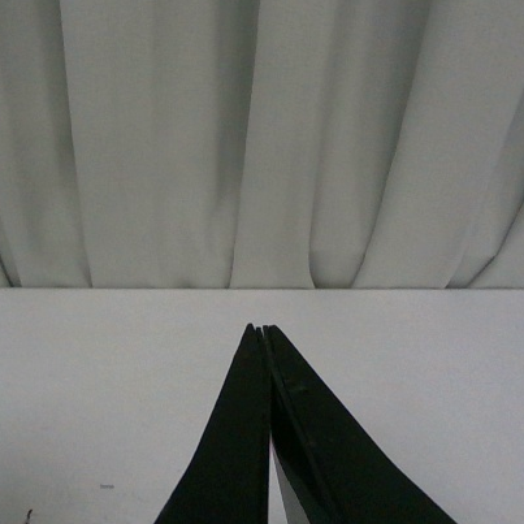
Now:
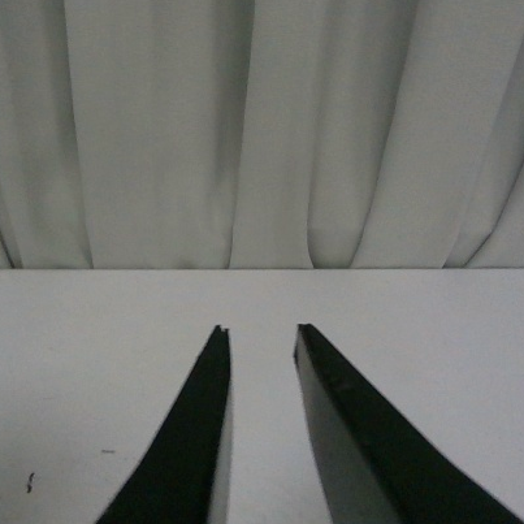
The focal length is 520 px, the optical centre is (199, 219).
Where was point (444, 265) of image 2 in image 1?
[447, 286]
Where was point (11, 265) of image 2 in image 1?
[9, 284]
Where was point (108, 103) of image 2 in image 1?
[107, 125]
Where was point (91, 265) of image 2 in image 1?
[90, 284]
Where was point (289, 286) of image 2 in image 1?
[290, 306]
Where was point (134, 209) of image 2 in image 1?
[133, 229]
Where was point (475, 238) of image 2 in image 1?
[479, 258]
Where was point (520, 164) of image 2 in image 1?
out of view
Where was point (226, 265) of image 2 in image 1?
[227, 285]
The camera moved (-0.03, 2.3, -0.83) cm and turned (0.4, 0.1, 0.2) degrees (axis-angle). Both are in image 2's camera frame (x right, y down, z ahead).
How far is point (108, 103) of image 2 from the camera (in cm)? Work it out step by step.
Same point in image 1: (107, 125)
Lens distortion: small
With the camera's turn undone = (107, 125) rotated by (-0.4, -0.1, -0.2) degrees = (106, 129)
Disparity in y = 129 - 103 = 26 px
Pixels from centre = 129 - 219 = -90 px
Depth = (focal length * move down - pixels from centre * move ahead) / disparity = (520 * 2.3 - (-90) * (-0.83)) / 26 = (1196 - 74.7) / 26 = 1121.3 / 26 = 43.1 cm
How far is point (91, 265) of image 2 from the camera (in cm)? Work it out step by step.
Same point in image 1: (90, 284)
Lens distortion: small
With the camera's turn undone = (90, 284) rotated by (-0.4, -0.1, -0.2) degrees = (89, 288)
Disparity in y = 288 - 265 = 23 px
Pixels from centre = 288 - 219 = 69 px
Depth = (focal length * move down - pixels from centre * move ahead) / disparity = (520 * 2.3 - 69 * (-0.83)) / 23 = (1196 - (-57.27)) / 23 = 1253.27 / 23 = 54.5 cm
